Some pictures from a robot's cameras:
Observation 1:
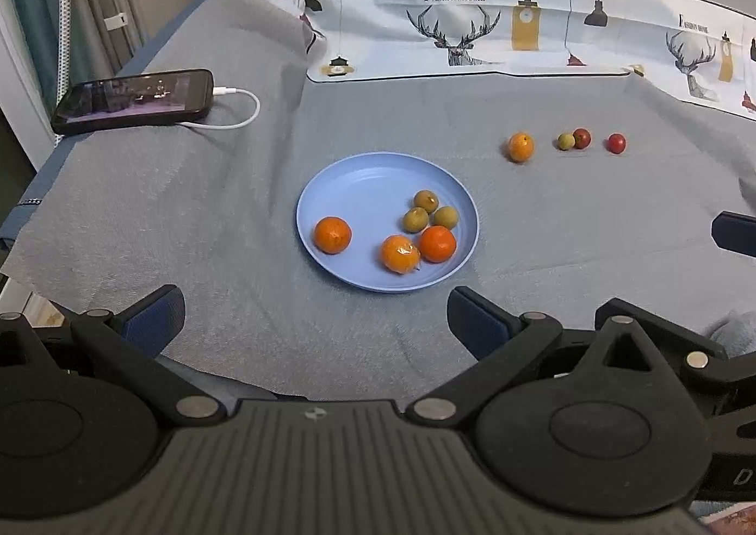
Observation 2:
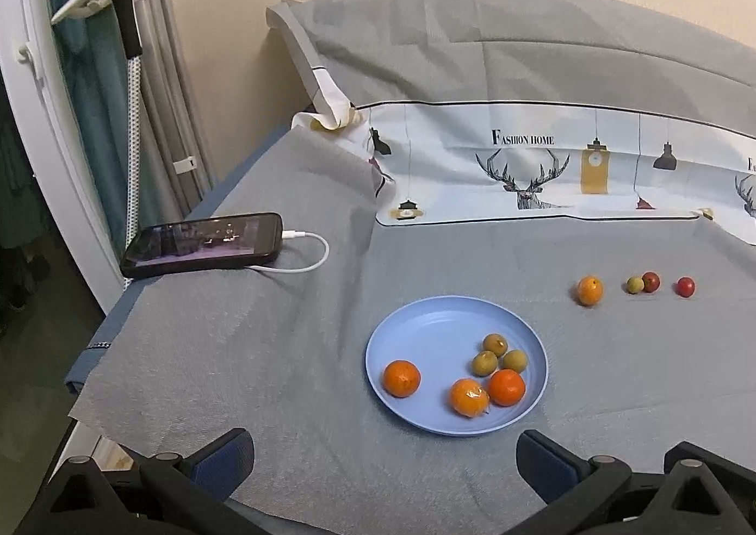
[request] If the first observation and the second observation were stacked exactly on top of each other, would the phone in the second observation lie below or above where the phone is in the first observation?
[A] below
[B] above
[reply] [A] below
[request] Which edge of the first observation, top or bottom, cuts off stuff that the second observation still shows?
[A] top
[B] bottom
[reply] [A] top
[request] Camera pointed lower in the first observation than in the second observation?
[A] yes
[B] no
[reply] [A] yes
